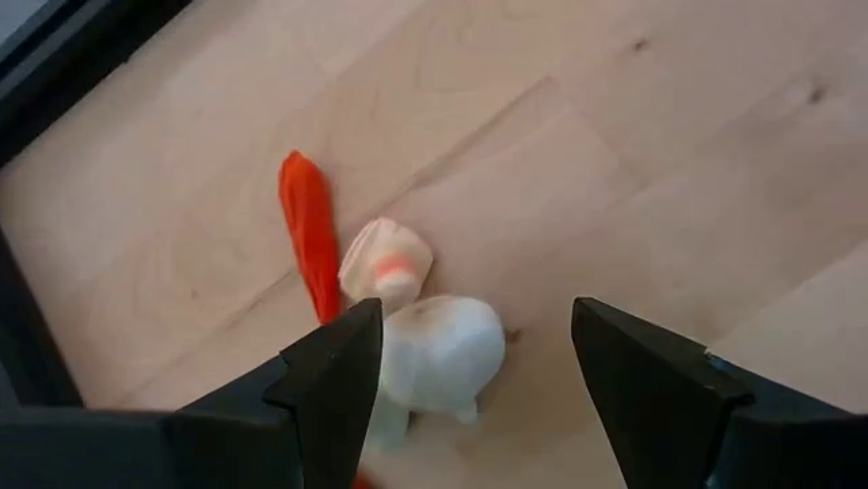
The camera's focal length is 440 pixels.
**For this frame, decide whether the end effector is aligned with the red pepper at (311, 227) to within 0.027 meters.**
No.

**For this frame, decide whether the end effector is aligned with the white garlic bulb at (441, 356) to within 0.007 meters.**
No.

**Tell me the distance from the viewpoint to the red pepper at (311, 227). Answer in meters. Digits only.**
0.14

